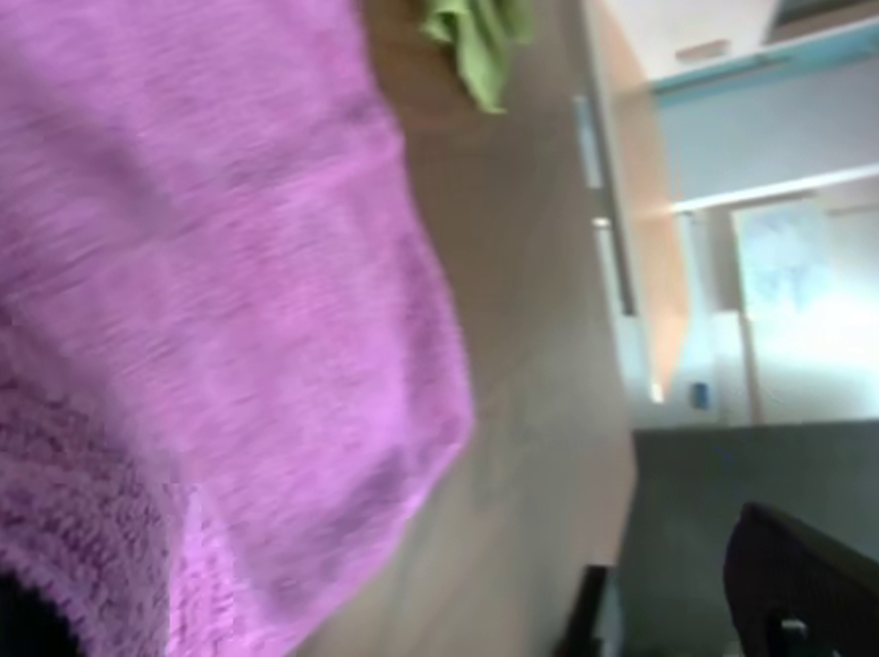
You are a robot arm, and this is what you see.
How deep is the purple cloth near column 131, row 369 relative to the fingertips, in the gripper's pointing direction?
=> 6.9 cm.
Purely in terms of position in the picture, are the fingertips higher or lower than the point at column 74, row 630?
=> Higher.
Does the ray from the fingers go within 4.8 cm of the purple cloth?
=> No.
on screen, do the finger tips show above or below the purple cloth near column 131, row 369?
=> Below.
